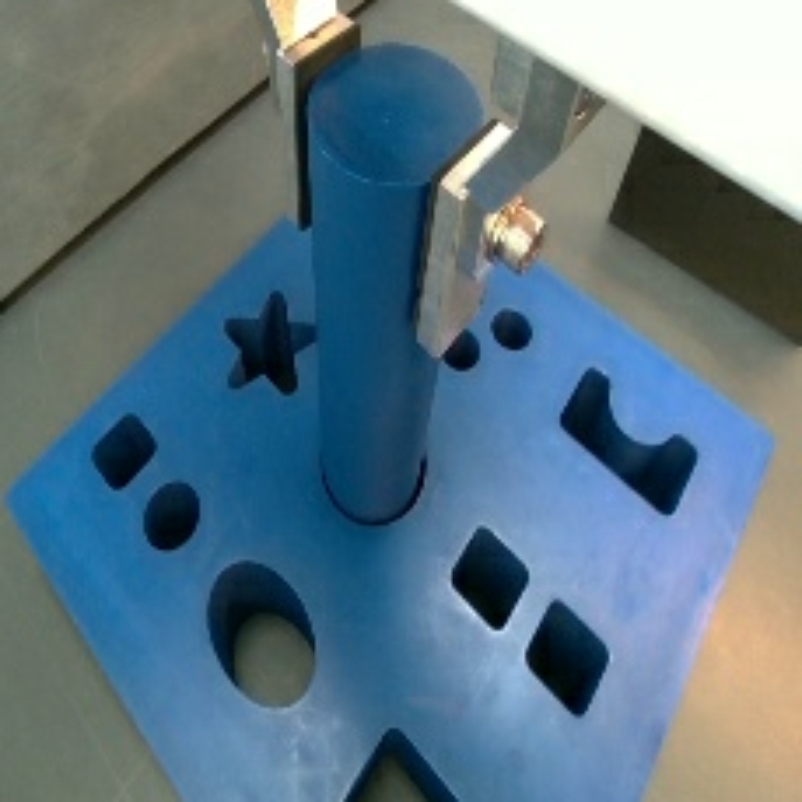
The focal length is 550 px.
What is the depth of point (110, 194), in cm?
35.4
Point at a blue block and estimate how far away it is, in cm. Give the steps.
Pixel: (530, 632)
Opposite edges: (21, 479), (716, 593)
Apparent span = √((716 - 21)² + (593 - 479)²) = 704 px
Physical span ≈ 26.9 cm
Distance = focal length × physical span / apparent span = 550 × 26.9 / 704 = 21.0 cm
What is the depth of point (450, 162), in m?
0.12
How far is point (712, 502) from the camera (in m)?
0.21
